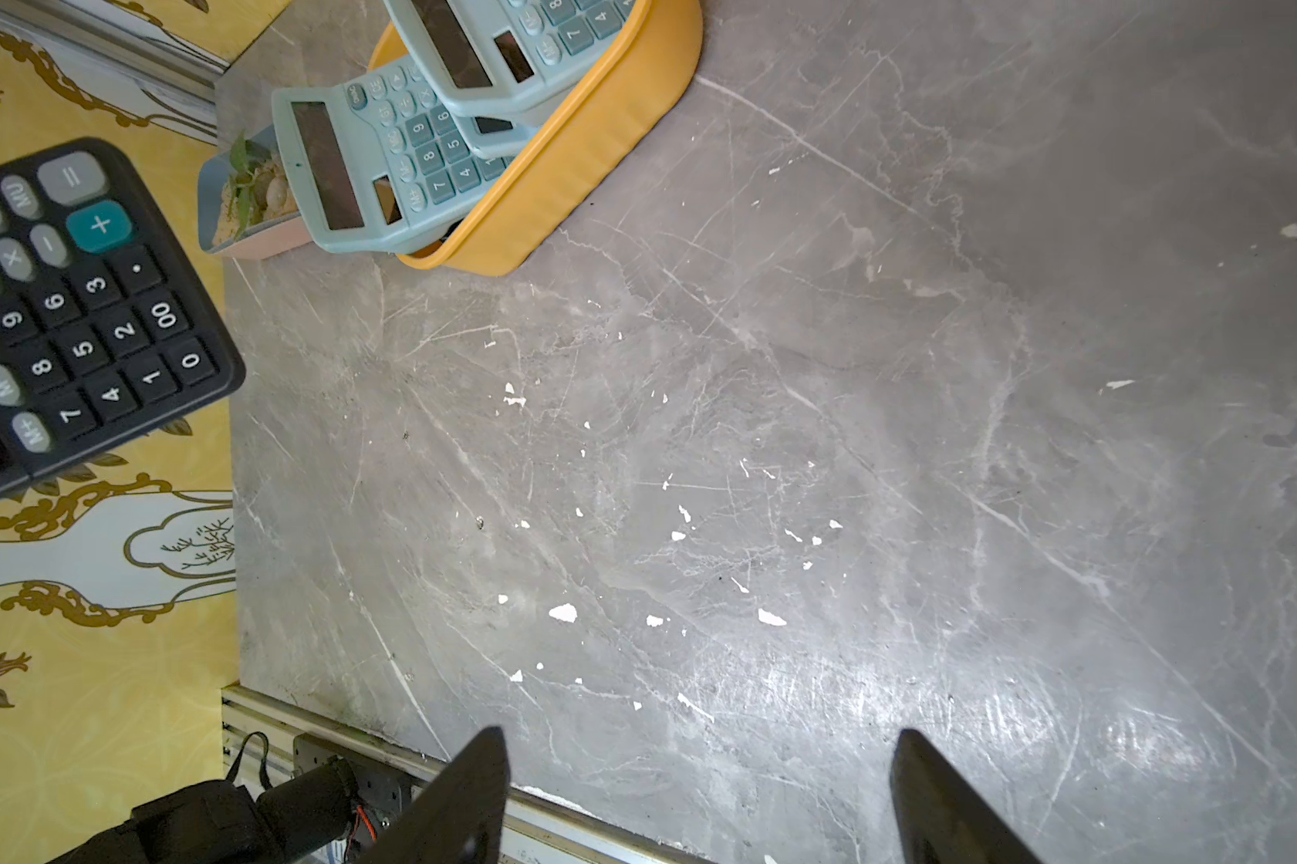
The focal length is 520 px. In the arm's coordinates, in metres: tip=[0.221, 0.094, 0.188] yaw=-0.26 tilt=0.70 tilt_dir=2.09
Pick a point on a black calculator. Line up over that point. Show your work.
Black calculator: at (81, 335)
Where the gripper would land: (882, 574)
Error right in the image ≈ -0.301 m
Error up in the image ≈ 0.103 m
Image right, in the arm's axes = (cos(yaw), sin(yaw)) = (cos(-0.26), sin(-0.26)) = (0.966, -0.257)
Image up, in the arm's axes = (-sin(yaw), cos(yaw)) = (0.257, 0.966)
Move = error right × image right + error up × image up = -0.301 × (0.966, -0.257) + 0.103 × (0.257, 0.966) = (-0.264, 0.177) m
New position = tip + move = (0.221, 0.094) + (-0.264, 0.177) = (-0.043, 0.271) m
Distance to move = √((-0.264)² + 0.177²) = 0.318 m
Already lined up (within 0.02 m)? 0.318 ≥ 0.02, so no
